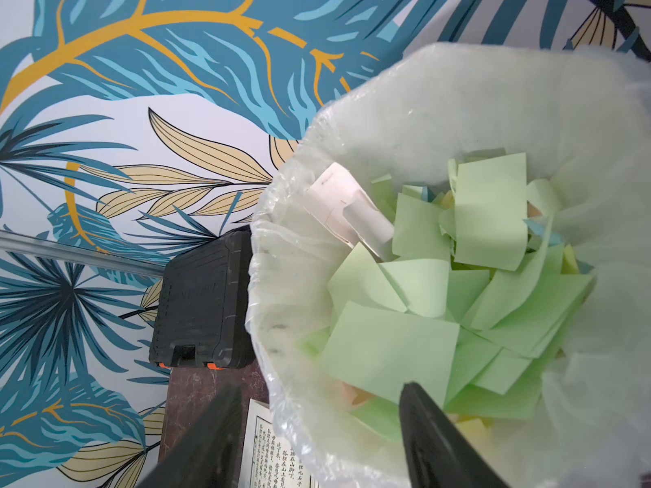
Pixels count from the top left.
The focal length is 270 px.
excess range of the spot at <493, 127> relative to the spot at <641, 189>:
81 mm
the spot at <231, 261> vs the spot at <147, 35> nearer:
the spot at <147, 35>
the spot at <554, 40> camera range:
316 mm
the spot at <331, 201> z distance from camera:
235 mm
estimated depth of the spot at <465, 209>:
220 mm
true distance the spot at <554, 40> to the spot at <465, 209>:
262 mm
